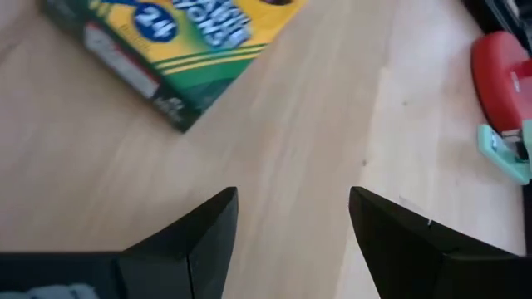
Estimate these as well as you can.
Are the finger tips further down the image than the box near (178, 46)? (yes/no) yes
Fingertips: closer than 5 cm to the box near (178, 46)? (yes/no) no
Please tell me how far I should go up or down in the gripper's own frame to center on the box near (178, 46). up: 5.7 cm
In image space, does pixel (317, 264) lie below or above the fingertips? below
